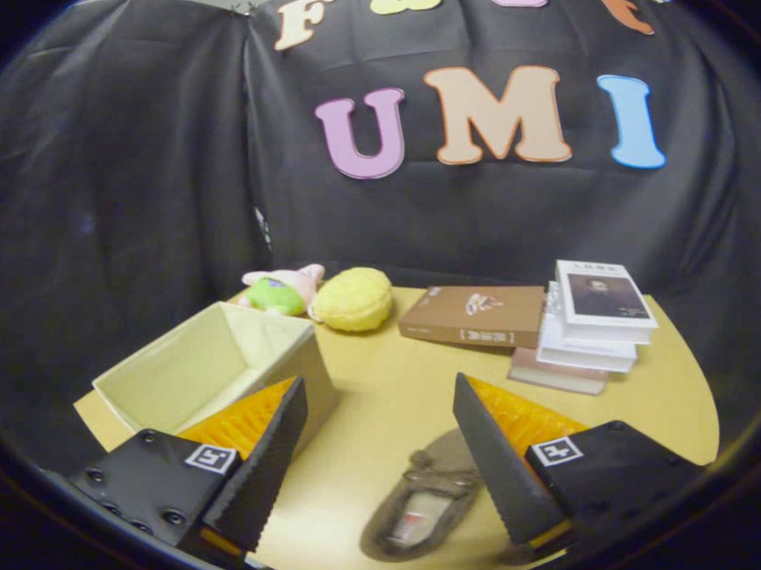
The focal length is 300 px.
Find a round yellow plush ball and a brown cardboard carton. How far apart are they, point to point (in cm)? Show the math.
Round yellow plush ball: pixel (353, 302), depth ~ 56.0 cm
Brown cardboard carton: pixel (462, 314), depth ~ 52.0 cm
Difference in the image plane ~ 20.1 cm
Depth difference = 56.0 - 52.0 = 4.0 cm
Total distance = sqrt(difference in the image plane**2 + depth difference**2) = sqrt(20.1**2 + 4.0**2) = 20.5 cm
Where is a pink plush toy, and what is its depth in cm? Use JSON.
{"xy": [284, 288], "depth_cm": 63.8}
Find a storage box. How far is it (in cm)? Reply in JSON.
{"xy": [234, 348], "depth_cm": 45.0}
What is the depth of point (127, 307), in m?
0.608
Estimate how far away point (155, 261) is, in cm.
69.7
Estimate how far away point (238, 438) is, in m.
0.081
